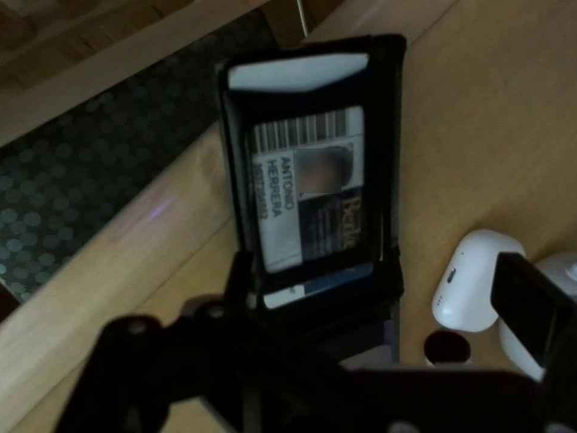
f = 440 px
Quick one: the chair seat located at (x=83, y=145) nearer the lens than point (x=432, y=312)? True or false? false
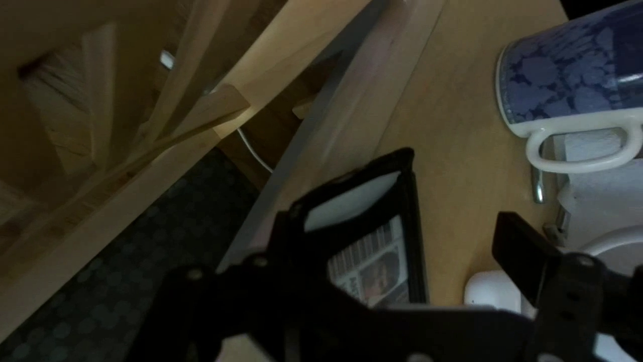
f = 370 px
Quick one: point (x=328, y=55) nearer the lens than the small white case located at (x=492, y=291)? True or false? false
